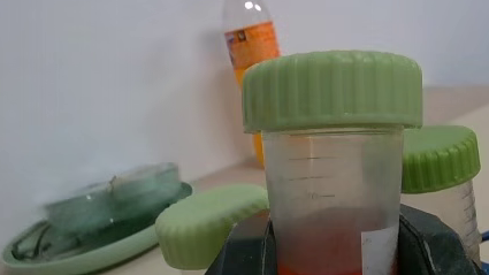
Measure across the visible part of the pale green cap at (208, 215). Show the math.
Real span ≈ 3.1 cm
Edges: (165, 259), (241, 184)
Span in the image = √((241 - 165)² + (259 - 184)²) = 107 px
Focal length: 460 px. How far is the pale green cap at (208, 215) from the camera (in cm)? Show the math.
Distance = focal length · real span / span in the image = 460 · 3.1 / 107 = 13.3 cm
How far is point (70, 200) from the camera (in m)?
0.437
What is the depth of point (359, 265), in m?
0.076
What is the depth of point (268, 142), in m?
0.081
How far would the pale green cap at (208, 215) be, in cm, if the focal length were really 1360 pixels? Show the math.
Distance = focal length · real span / span in the image = 1360 · 3.1 / 107 = 39.4 cm
